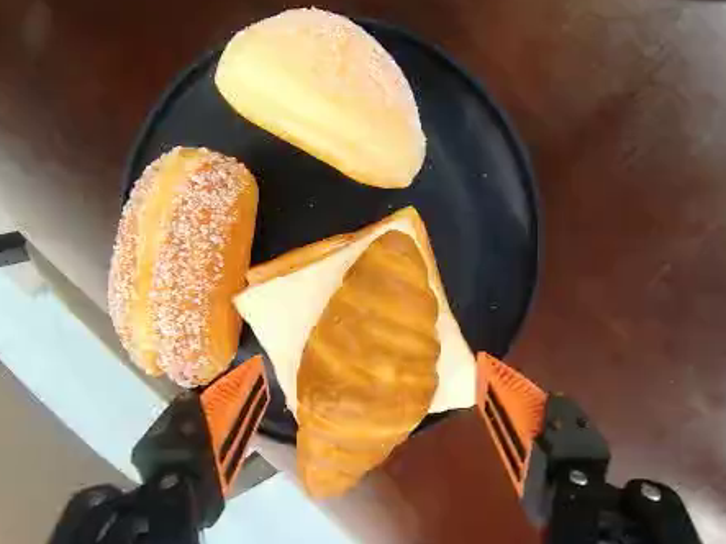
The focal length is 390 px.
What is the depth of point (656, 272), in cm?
22.8
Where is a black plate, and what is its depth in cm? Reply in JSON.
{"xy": [494, 246], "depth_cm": 22.8}
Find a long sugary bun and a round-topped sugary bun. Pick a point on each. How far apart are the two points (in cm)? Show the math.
Long sugary bun: pixel (179, 262), depth ~ 19.5 cm
Round-topped sugary bun: pixel (326, 92), depth ~ 17.5 cm
Difference in the image plane ~ 10.6 cm
Depth difference = 19.5 - 17.5 = 2.0 cm
Distance = sqrt(difference in the image plane**2 + depth difference**2) = sqrt(10.6**2 + 2.0**2) = 10.8 cm
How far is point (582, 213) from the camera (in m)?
0.227
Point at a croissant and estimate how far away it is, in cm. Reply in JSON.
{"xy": [374, 338], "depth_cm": 17.2}
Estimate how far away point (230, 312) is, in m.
0.221
